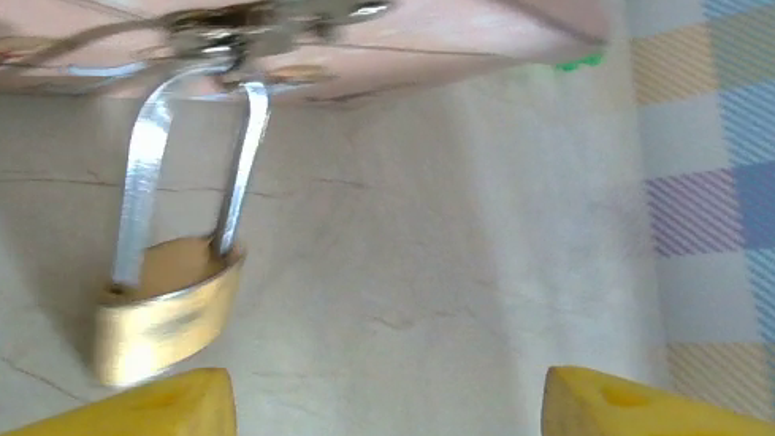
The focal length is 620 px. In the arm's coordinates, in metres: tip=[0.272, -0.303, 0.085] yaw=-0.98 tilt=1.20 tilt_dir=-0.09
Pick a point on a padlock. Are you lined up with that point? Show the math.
Padlock: at (167, 319)
Going straight down, the gripper lands at: (105, 402)
Gap right in the picture ≈ -0.004 m
Gap up in the picture ≈ 0.014 m
Picture right, in the arm's axes = (cos(yaw), sin(yaw)) = (cos(-0.98), sin(-0.98)) = (0.557, -0.830)
Picture up, in the arm's axes = (-sin(yaw), cos(yaw)) = (0.830, 0.557)
Move = gap right * picture right + gap up * picture up = -0.004 * (0.557, -0.830) + 0.014 * (0.830, 0.557) = (0.009, 0.011) m
New position = tip + move = (0.272, -0.303) + (0.009, 0.011) = (0.281, -0.292) m
Length of the move = sqrt(0.009^2 + 0.011^2) = 0.014 m
Lined up (within 0.02 m)? 0.014 < 0.02, so yes
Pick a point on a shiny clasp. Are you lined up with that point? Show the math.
Shiny clasp: at (273, 15)
Going straight down, the gripper lands at: (105, 402)
Gap right in the picture ≈ -0.030 m, after correcting for the viewing angle (in raw pixels, the point is right of the landing spot)
Gap up in the picture ≈ 0.050 m
Picture right, in the arm's axes = (cos(yaw), sin(yaw)) = (cos(-0.98), sin(-0.98)) = (0.557, -0.830)
Picture up, in the arm's axes = (-sin(yaw), cos(yaw)) = (0.830, 0.557)
Move = gap right * picture right + gap up * picture up = -0.030 * (0.557, -0.830) + 0.050 * (0.830, 0.557) = (0.025, 0.053) m
New position = tip + move = (0.272, -0.303) + (0.025, 0.053) = (0.297, -0.250) m
Length of the move = sqrt(0.025^2 + 0.053^2) = 0.059 m
Lined up (within 0.02 m)? 0.059 >= 0.02, so no
